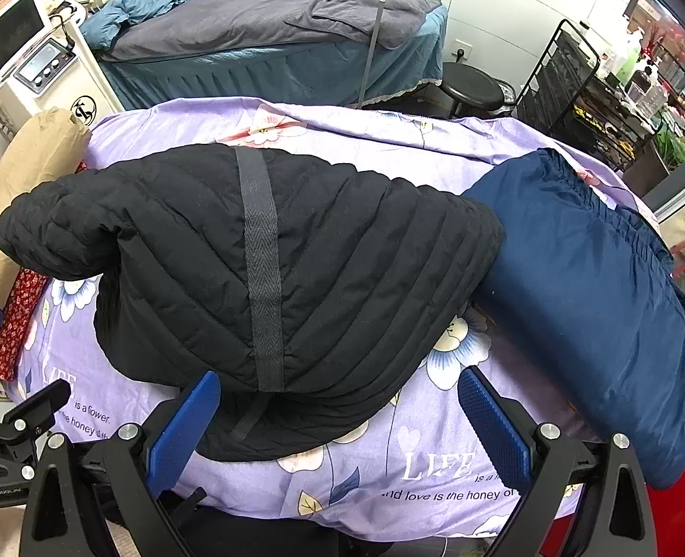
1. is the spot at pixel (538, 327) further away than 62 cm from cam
no
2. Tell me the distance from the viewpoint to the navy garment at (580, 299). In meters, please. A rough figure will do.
Depth: 0.25 m.
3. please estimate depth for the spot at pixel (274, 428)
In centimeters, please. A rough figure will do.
The depth is 29 cm.
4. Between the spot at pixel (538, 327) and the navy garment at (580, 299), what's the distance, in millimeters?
Looks like 60 mm.
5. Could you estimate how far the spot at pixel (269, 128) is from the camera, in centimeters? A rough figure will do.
I'd say 49 cm.
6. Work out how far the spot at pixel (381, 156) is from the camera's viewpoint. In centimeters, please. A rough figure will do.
About 47 cm.
